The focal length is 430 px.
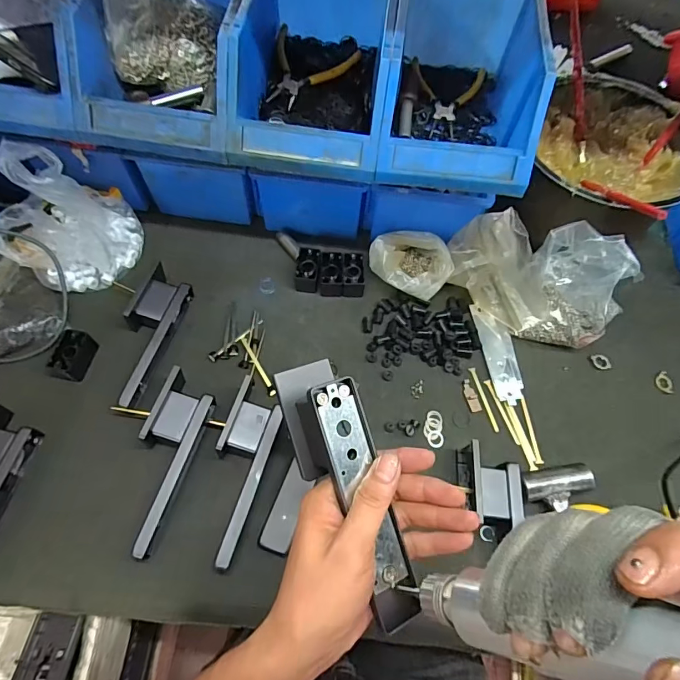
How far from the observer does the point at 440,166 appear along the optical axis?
433 millimetres

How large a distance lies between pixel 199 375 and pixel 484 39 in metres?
0.55

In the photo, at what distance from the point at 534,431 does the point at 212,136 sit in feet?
1.58

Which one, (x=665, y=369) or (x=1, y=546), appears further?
(x=665, y=369)

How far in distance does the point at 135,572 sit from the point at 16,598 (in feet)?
0.38

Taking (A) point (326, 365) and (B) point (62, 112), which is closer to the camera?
(A) point (326, 365)

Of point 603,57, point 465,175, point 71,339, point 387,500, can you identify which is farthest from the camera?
point 603,57

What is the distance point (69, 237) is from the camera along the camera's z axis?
538mm

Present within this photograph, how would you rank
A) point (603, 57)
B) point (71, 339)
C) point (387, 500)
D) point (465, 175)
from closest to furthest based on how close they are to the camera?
point (387, 500) < point (465, 175) < point (71, 339) < point (603, 57)

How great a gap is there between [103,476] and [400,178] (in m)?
0.45

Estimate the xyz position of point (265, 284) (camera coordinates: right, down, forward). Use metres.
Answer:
(-0.100, -0.075, 0.583)

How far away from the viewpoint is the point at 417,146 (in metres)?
0.42

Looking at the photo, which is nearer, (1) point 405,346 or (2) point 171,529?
(2) point 171,529

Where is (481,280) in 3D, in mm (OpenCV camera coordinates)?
(182, -76, 558)

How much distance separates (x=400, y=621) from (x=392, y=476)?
0.10 m

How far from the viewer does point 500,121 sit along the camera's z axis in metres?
0.51

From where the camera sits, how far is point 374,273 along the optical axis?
0.57m

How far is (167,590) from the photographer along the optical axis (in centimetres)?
42.5

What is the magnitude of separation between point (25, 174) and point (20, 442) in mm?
278

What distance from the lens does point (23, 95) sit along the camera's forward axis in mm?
443

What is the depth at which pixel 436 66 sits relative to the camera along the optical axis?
22.31 inches

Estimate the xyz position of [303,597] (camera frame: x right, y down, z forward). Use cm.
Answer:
(-2.1, 15.1, 25.4)

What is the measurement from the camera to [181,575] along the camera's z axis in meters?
0.43
